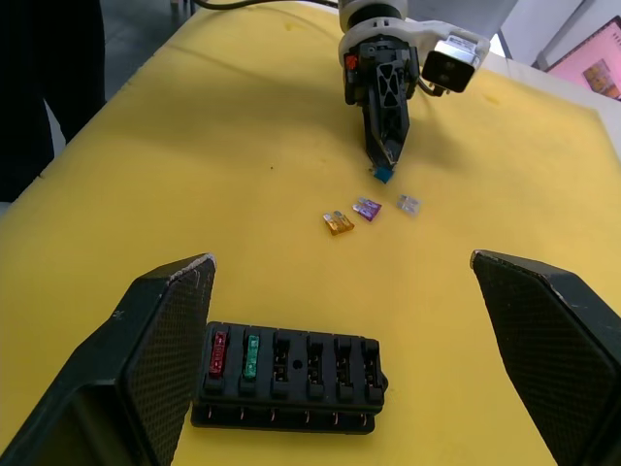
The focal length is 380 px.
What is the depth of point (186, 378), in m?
0.079
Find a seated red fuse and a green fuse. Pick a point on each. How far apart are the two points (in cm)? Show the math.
Seated red fuse: at (218, 351), depth ≈ 17.2 cm
Green fuse: at (253, 340), depth ≈ 18.1 cm
Gap in the image plane ≈ 1.5 cm
Depth gap = 18.1 - 17.2 = 0.9 cm
Distance = √(gap in the image plane² + depth gap²) = √(1.5² + 0.9²) = 1.7 cm
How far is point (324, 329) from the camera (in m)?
0.223
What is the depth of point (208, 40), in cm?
36.1
